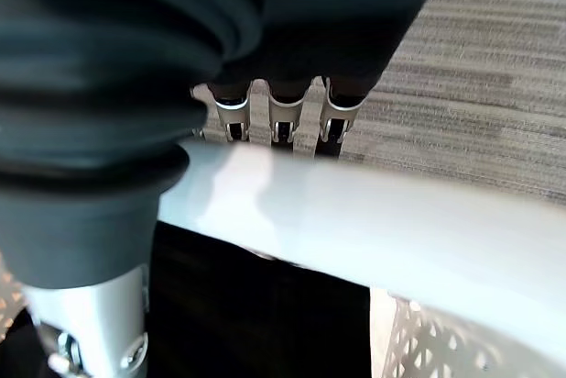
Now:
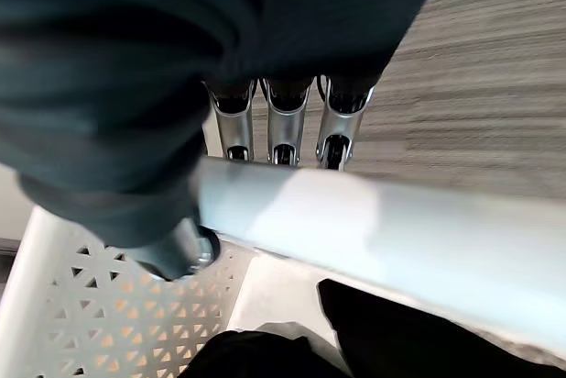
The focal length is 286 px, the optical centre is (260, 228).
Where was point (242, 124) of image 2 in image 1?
on the gripper
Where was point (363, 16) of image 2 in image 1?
on the gripper
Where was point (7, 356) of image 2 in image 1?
out of view
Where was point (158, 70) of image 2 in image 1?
on the gripper
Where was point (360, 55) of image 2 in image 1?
on the gripper
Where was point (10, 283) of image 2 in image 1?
out of view
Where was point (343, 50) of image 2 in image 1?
on the gripper
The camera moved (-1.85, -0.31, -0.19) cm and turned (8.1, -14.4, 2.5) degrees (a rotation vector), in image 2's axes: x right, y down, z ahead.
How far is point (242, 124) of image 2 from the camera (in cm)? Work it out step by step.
Same point in image 1: it moves with the camera, so can't triangulate
Depth ~ 12.8 cm
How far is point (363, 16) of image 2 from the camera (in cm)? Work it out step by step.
Same point in image 1: it moves with the camera, so can't triangulate
Depth ~ 5.8 cm
